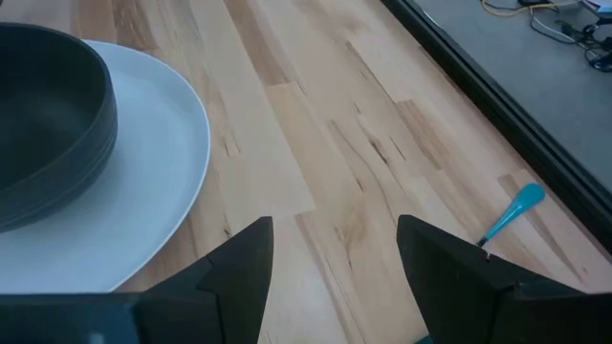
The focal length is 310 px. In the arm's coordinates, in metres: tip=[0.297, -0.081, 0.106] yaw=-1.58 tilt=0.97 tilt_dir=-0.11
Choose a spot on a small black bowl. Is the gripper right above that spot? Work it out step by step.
Small black bowl: pixel (58, 106)
Going straight down, the gripper lands at: (294, 303)
Error right in the image ≈ -0.189 m
Error up in the image ≈ 0.126 m
Image right, in the arm's axes = (cos(yaw), sin(yaw)) = (cos(-1.58), sin(-1.58)) = (-0.009, -1.000)
Image up, in the arm's axes = (-sin(yaw), cos(yaw)) = (1.000, -0.009)
Move = error right · image right + error up · image up = -0.189 · (-0.009, -1.000) + 0.126 · (1.000, -0.009) = (0.128, 0.188) m
Goal = tip + move = (0.297, -0.081) + (0.128, 0.188) = (0.425, 0.107) m
Length of the move = √(0.128² + 0.188²) = 0.227 m
Lined up (within 0.02 m)? 0.227 ≥ 0.02, so no
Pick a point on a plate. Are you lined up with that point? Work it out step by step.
Plate: pixel (75, 253)
Going straight down, the gripper lands at: (294, 303)
Error right in the image ≈ -0.150 m
Error up in the image ≈ 0.026 m
Image right, in the arm's axes = (cos(yaw), sin(yaw)) = (cos(-1.58), sin(-1.58)) = (-0.009, -1.000)
Image up, in the arm's axes = (-sin(yaw), cos(yaw)) = (1.000, -0.009)
Move = error right · image right + error up · image up = -0.150 · (-0.009, -1.000) + 0.026 · (1.000, -0.009) = (0.027, 0.150) m
Goal = tip + move = (0.297, -0.081) + (0.027, 0.150) = (0.324, 0.069) m
Length of the move = √(0.027² + 0.150²) = 0.152 m
Lined up (within 0.02 m)? 0.152 ≥ 0.02, so no
